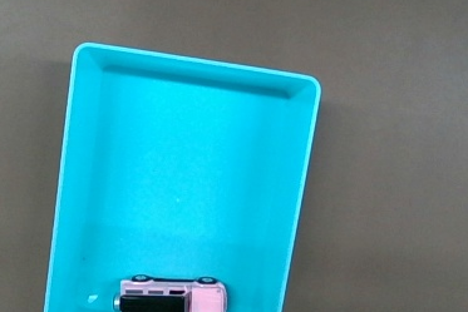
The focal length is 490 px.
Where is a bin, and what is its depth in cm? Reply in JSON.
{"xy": [180, 167], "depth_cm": 57.7}
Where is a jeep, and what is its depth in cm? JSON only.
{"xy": [172, 306], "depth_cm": 54.7}
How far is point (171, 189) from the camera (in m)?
0.580
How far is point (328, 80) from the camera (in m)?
0.566
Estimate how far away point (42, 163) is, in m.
0.579
